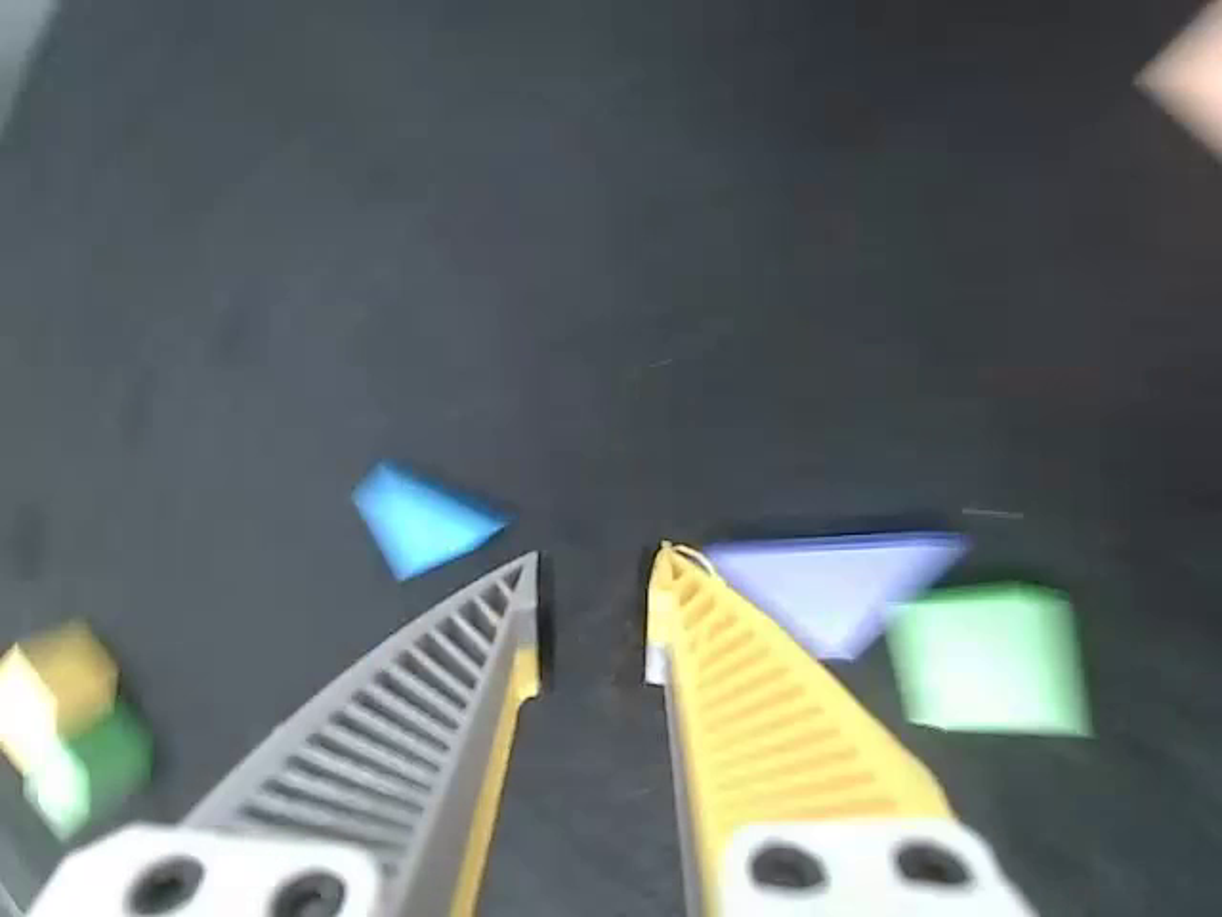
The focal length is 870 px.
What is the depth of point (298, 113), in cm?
26.6
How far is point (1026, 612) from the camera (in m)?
0.21
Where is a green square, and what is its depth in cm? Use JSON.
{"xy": [991, 660], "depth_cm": 21.7}
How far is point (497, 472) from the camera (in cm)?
26.7
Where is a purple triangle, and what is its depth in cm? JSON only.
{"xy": [831, 575], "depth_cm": 23.5}
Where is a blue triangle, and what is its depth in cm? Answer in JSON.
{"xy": [424, 522], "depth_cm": 28.2}
